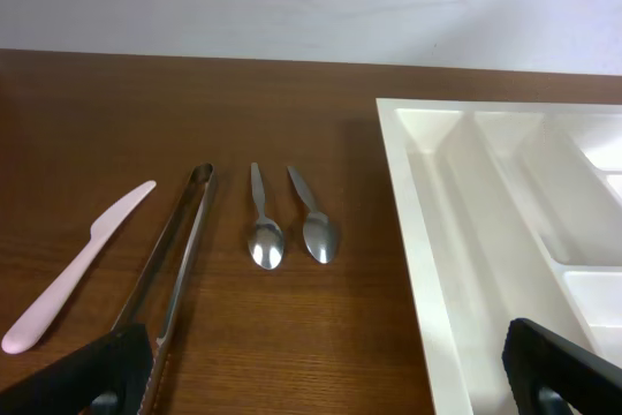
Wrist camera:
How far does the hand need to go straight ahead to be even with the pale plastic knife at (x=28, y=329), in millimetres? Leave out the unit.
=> 109
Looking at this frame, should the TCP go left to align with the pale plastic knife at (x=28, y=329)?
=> yes
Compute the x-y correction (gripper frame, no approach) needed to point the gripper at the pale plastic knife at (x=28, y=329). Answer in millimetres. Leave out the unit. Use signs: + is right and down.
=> (-195, 103)
